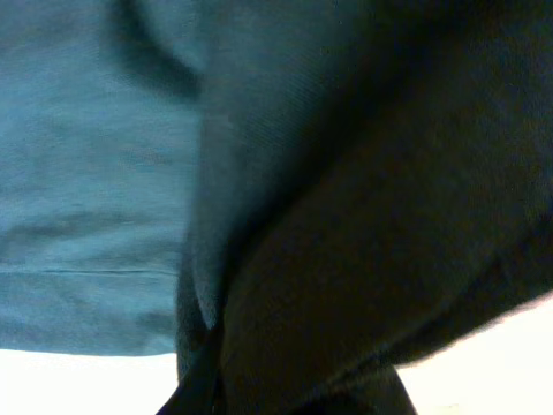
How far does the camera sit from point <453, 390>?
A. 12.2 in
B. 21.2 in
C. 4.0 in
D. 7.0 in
D. 7.0 in
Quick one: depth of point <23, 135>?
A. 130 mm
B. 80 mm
A. 130 mm
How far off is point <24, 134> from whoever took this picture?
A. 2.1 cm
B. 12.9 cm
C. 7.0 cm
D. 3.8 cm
B. 12.9 cm
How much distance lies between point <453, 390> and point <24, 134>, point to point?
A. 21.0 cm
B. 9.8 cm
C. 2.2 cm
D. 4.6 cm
A. 21.0 cm
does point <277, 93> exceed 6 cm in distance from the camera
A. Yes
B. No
A. Yes
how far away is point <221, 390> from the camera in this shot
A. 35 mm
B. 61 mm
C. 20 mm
B. 61 mm
